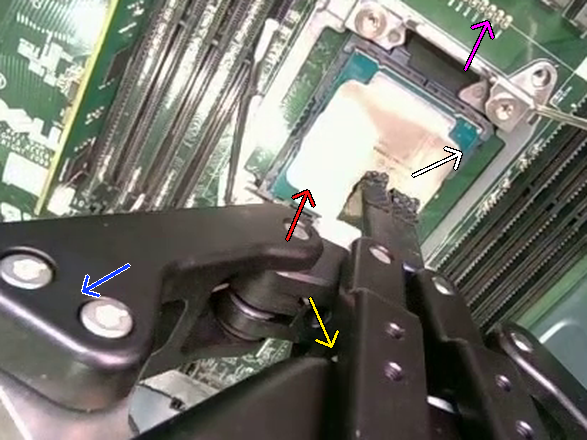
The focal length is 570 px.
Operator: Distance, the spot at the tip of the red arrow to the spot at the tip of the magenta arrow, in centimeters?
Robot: Just about 7.2 cm.
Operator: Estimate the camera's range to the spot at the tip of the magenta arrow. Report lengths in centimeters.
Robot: About 15.7 cm.
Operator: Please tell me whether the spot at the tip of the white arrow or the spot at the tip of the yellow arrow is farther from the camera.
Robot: The spot at the tip of the white arrow sits farther back.
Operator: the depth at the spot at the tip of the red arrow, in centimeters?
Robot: About 18.1 cm from the camera.
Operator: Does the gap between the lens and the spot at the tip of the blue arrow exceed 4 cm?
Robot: Yes
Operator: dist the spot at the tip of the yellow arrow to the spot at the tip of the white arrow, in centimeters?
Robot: I get 9.6 cm.
